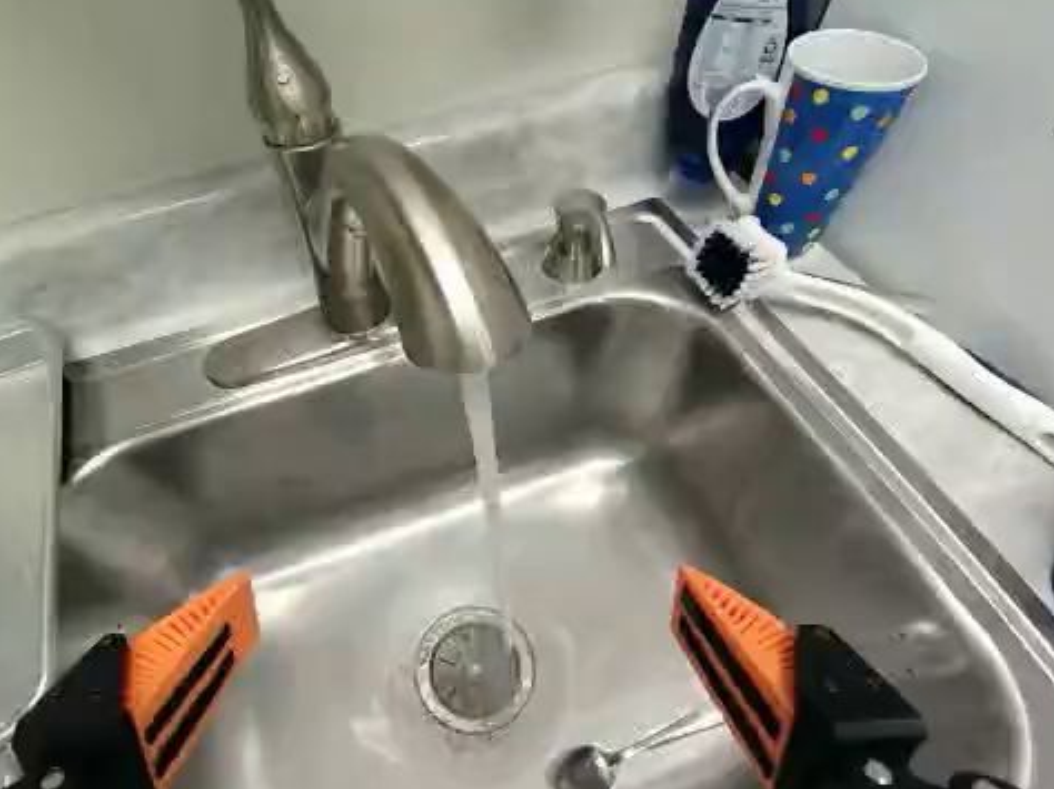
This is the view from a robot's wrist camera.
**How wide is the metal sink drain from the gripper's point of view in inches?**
4.3

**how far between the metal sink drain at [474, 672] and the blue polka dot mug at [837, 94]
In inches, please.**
20.7

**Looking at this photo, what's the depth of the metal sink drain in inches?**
20.0

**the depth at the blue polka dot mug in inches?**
13.4

